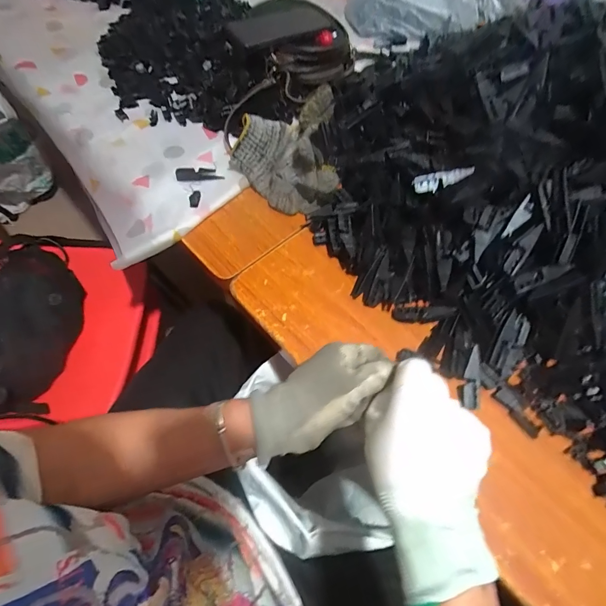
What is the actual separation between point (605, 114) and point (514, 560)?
1.359 ft

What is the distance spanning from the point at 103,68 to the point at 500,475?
0.842 meters

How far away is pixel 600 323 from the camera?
0.351 m

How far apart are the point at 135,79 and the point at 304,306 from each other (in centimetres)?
51.5

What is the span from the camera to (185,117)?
57.8 cm

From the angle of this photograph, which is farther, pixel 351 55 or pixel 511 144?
pixel 351 55

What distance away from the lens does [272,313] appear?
423 mm

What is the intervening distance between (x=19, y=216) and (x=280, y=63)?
108.1 centimetres

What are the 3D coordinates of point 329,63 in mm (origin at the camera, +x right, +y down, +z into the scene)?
(44, -392, 589)

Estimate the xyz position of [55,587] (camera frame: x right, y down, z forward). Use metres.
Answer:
(-0.132, 0.152, 0.192)

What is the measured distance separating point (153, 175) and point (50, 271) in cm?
27.9

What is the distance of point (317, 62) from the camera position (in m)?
0.579

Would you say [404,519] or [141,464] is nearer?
[404,519]

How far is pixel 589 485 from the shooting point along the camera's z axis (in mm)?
346

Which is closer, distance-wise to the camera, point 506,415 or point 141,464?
point 141,464

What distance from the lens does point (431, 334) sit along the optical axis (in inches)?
16.35

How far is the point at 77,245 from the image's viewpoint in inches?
26.49

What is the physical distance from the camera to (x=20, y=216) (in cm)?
117.5

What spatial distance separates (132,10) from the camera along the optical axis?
724mm

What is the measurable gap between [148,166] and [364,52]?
453 mm

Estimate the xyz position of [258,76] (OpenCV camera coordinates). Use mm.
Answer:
(-70, -359, 569)

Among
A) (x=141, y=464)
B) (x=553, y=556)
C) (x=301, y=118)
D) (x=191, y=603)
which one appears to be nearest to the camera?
(x=191, y=603)

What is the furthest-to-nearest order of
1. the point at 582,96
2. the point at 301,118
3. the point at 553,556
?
the point at 301,118
the point at 582,96
the point at 553,556
